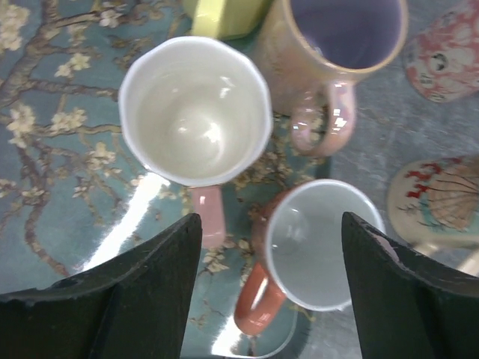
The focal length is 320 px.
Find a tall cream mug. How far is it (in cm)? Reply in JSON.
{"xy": [195, 105], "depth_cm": 19.8}
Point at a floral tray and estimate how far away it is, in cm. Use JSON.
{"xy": [58, 201], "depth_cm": 25.5}
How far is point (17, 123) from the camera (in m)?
0.253
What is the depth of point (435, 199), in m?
0.272
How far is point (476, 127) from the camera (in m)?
0.373
